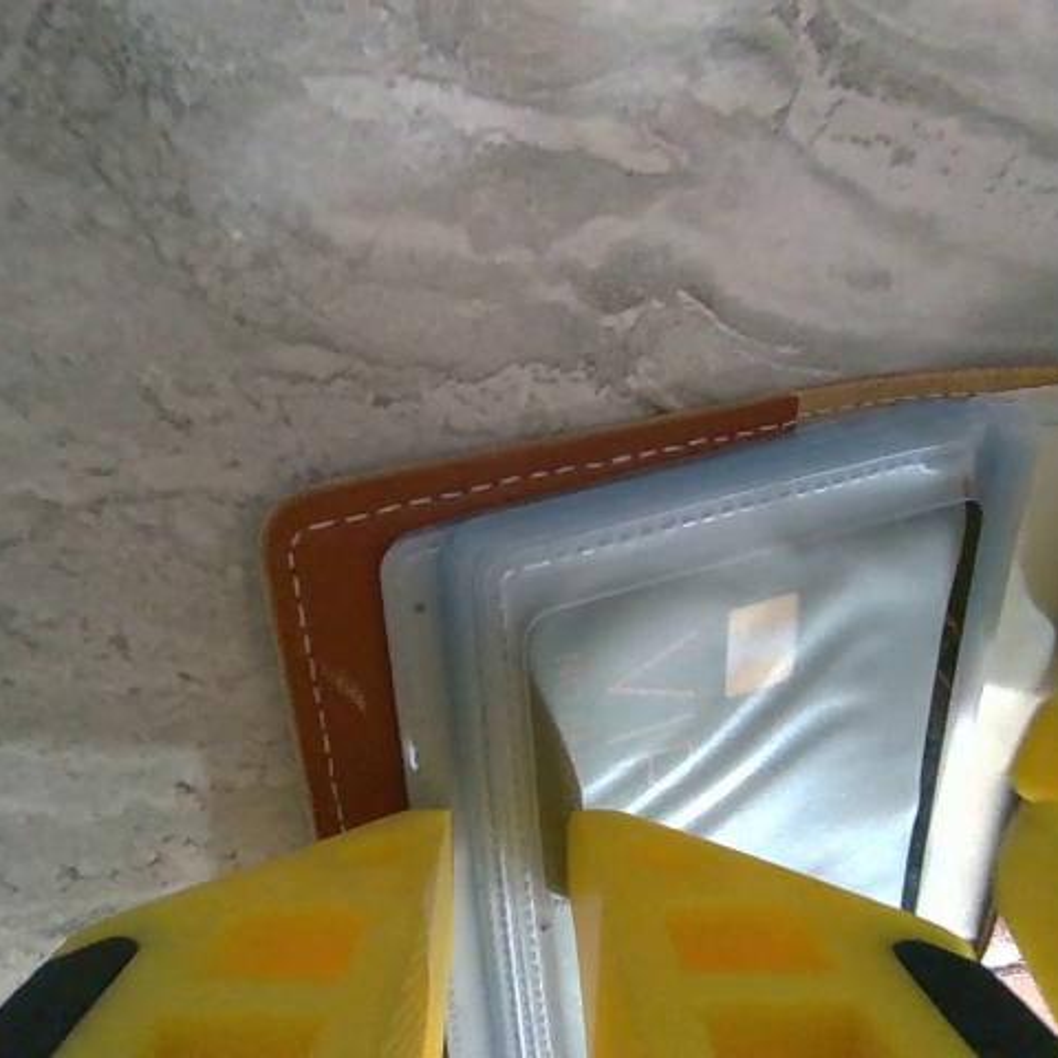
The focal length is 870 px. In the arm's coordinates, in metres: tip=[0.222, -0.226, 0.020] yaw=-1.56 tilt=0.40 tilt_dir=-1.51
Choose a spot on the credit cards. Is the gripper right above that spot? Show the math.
Credit cards: at (754, 682)
Where the gripper would land: (510, 853)
Error right in the picture ~ 0.033 m
Error up in the picture ~ 0.012 m
Picture right, in the arm's axes = (cos(yaw), sin(yaw)) = (cos(-1.56), sin(-1.56)) = (0.011, -1.000)
Picture up, in the arm's axes = (-sin(yaw), cos(yaw)) = (1.000, 0.011)
Move = error right * picture right + error up * picture up = 0.033 * (0.011, -1.000) + 0.012 * (1.000, 0.011) = (0.012, -0.033) m
Goal = tip + move = (0.222, -0.226) + (0.012, -0.033) = (0.234, -0.259) m
Length of the move = sqrt(0.012**2 + (-0.033)**2) = 0.035 m
Lined up (within 0.02 m)? 0.035 >= 0.02, so no
